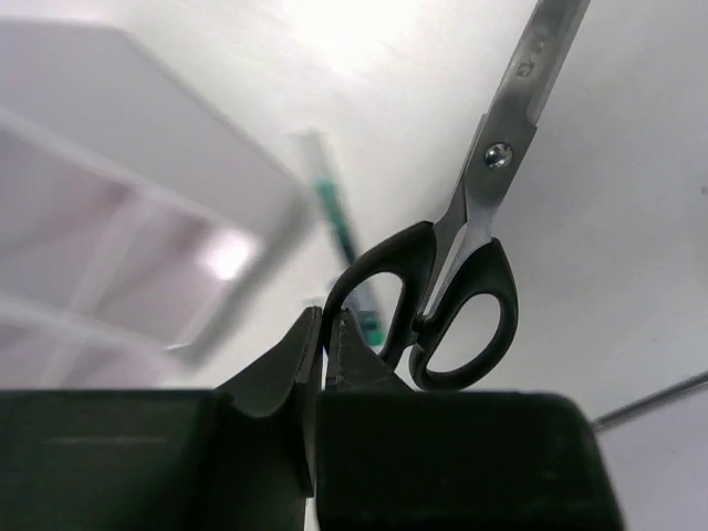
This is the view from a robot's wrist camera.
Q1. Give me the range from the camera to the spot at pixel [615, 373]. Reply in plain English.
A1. In camera coordinates, the spot at pixel [615, 373] has a depth of 10.5 in.

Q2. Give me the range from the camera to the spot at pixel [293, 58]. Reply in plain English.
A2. In camera coordinates, the spot at pixel [293, 58] has a depth of 9.0 in.

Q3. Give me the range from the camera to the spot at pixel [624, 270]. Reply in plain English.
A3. In camera coordinates, the spot at pixel [624, 270] has a depth of 9.3 in.

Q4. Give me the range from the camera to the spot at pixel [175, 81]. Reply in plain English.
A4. In camera coordinates, the spot at pixel [175, 81] has a depth of 9.8 in.

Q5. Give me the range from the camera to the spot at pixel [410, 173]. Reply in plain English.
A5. In camera coordinates, the spot at pixel [410, 173] has a depth of 9.5 in.

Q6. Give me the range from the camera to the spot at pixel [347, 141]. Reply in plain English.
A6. In camera coordinates, the spot at pixel [347, 141] has a depth of 9.5 in.

